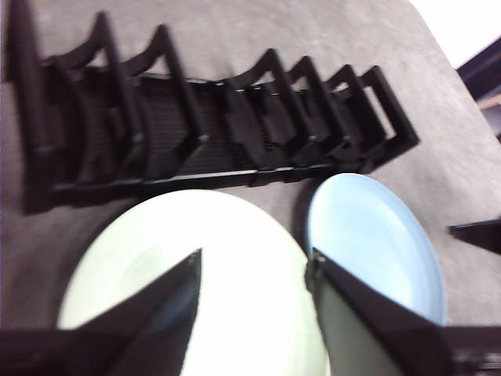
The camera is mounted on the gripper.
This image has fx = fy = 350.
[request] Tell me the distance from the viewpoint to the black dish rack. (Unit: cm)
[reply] 27.6
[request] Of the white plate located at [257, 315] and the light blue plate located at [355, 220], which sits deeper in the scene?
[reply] light blue plate
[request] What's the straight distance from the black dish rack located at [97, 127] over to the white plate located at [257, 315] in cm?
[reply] 19.7
